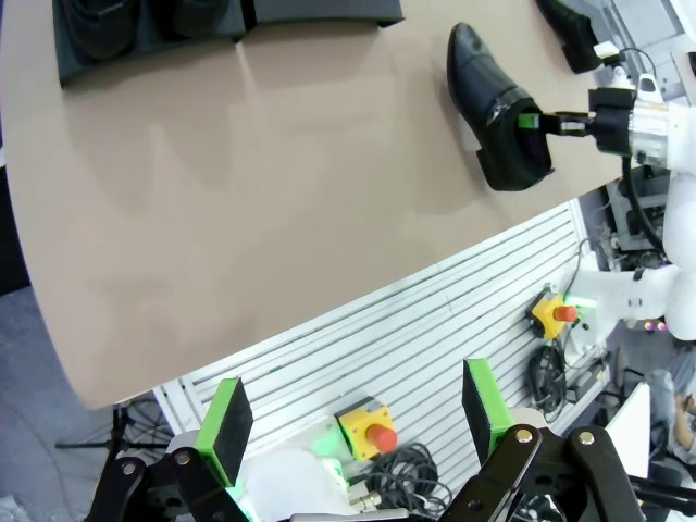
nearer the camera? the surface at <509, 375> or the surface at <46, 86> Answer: the surface at <46, 86>
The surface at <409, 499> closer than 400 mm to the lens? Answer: no
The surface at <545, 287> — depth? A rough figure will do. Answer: about 862 mm
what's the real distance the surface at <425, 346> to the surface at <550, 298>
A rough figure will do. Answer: about 336 mm
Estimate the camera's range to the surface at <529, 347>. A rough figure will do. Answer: about 835 mm
